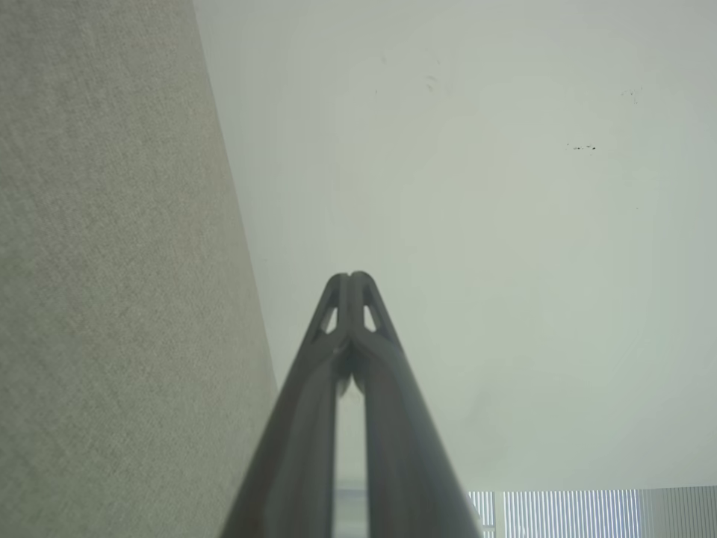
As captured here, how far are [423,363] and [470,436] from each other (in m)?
0.295

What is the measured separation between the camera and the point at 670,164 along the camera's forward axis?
1.853 feet

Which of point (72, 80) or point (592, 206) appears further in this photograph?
point (592, 206)

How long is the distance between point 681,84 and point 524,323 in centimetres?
50.2

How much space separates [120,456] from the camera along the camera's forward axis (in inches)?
8.16

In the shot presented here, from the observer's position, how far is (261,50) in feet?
1.628

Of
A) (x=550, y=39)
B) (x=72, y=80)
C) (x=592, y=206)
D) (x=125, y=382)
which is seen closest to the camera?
(x=72, y=80)

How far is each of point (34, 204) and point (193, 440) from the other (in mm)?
212

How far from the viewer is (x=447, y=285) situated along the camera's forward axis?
73.1 centimetres

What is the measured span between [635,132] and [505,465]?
34.31 inches

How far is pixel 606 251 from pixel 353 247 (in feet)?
1.561

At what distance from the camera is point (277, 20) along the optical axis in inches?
18.74

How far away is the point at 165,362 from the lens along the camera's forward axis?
250 mm

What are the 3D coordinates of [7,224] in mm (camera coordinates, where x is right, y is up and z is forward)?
(-139, 17, 141)

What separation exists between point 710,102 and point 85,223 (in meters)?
0.781

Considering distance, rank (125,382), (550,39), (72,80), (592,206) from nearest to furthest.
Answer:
(72,80) < (125,382) < (550,39) < (592,206)

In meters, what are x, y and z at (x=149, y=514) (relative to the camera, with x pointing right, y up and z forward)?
(-0.134, -0.157, 0.233)

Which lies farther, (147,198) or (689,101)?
(689,101)

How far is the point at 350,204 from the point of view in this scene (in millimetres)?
629

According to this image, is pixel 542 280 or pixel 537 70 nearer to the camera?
pixel 537 70

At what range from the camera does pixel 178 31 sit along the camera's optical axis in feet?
0.890

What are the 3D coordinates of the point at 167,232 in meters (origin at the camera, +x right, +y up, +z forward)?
(-0.132, 0.026, 0.253)

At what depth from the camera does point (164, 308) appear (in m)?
0.249
